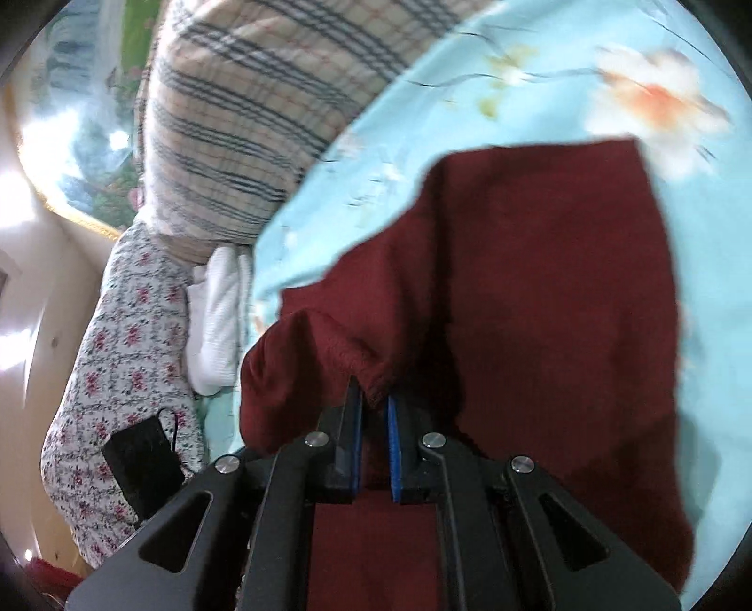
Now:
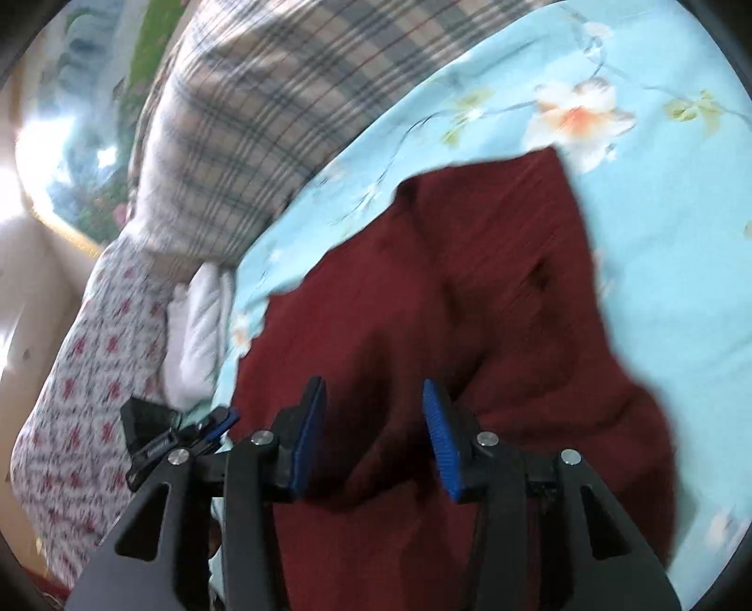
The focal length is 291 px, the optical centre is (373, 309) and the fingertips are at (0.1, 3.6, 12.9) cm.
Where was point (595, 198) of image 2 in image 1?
[691, 220]
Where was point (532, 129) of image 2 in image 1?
[595, 105]
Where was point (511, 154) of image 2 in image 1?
[574, 136]
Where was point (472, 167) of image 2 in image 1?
[522, 149]
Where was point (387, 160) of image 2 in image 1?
[411, 132]
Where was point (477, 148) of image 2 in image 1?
[525, 124]
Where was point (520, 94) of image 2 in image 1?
[574, 57]
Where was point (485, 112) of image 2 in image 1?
[530, 76]
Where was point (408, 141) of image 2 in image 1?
[435, 108]
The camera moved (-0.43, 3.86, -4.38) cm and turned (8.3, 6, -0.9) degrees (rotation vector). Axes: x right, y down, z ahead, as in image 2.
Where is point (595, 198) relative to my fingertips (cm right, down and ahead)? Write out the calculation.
In image 1: (691, 220)
Lens distortion: significant, but it mostly cancels in the depth
Without the rotation = (691, 220) rotated by (-8.3, -6, 0.9) degrees = (624, 275)
Disparity in y = 275 − 198 = 77 px
Pixels from centre = 275 − 309 = -34 px
Depth = (focal length × move down − pixels from centre × move ahead) / disparity = (291 × 3.86 − (-34) × (-4.38)) / 77 = (1123.26 − 148.92) / 77 = 974.34 / 77 = 12.7 cm
Right of the camera ≈ 13.4 cm
Down from the camera ≈ -6.7 cm
Offset = (right, down, depth) − fingertips = (13.4, -6.7, 12.7) − (0.1, 3.6, 12.9) = (13.3, -10.3, -0.2) cm
Would closing now pinch that exact spot? no
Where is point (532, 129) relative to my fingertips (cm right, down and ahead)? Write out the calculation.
In image 1: (595, 105)
Lens distortion: too large to triangulate
Estimated depth ≈ 16.6 cm
Right of the camera ≈ 12.1 cm
Down from the camera ≈ -13.8 cm
Offset = (right, down, depth) − fingertips = (12.1, -13.8, 16.6) − (0.1, 3.6, 12.9) = (12.0, -17.4, 3.7) cm
Would closing now pinch that exact spot? no
